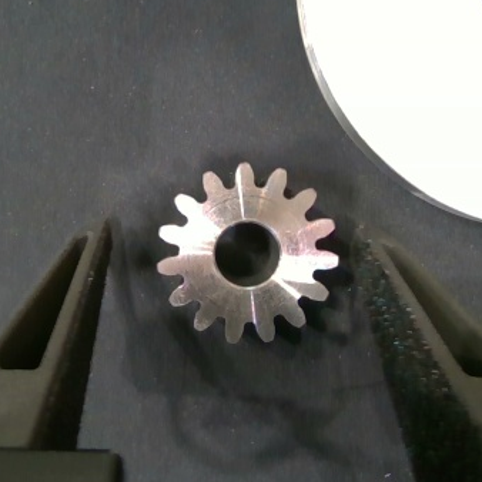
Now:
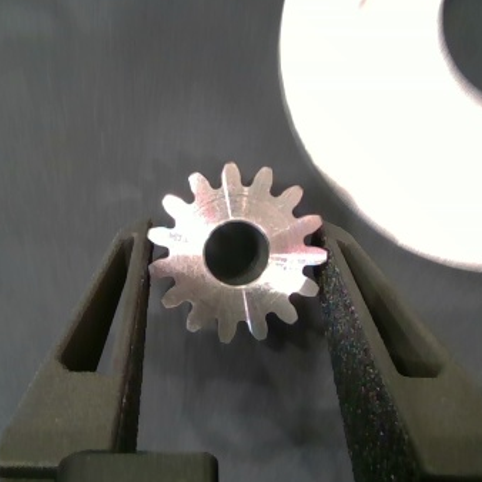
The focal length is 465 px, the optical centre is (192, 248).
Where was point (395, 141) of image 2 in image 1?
[422, 89]
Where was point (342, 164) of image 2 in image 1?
[362, 115]
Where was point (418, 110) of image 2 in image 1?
[448, 54]
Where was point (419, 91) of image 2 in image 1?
[451, 32]
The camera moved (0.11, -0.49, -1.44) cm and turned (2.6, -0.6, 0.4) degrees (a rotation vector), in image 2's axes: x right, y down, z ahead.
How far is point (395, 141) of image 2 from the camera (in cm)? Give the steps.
Same point in image 1: (422, 89)
Lens distortion: small
Without the rotation = (422, 89) rotated by (-2.6, 0.6, -0.4) degrees = (424, 110)
Parallax in y = 110 - 141 = -31 px
Pixels from centre = 110 - 248 = -138 px
Depth = (focal length * move down - pixels from centre * move ahead) / parallax = (465 * (-0.49) - (-138) * (-1.44)) / (-31) = (-227.85 - 198.72) / (-31) = -426.57 / (-31) = 13.8 cm
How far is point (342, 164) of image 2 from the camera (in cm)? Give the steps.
Same point in image 1: (362, 115)
Lens distortion: small
Without the rotation = (362, 115) rotated by (-2.6, 0.6, -0.4) degrees = (365, 136)
Parallax in y = 136 - 164 = -28 px
Pixels from centre = 136 - 248 = -112 px
Depth = (focal length * move down - pixels from centre * move ahead) / parallax = (465 * (-0.49) - (-112) * (-1.44)) / (-28) = (-227.85 - 161.28) / (-28) = -389.13 / (-28) = 13.9 cm
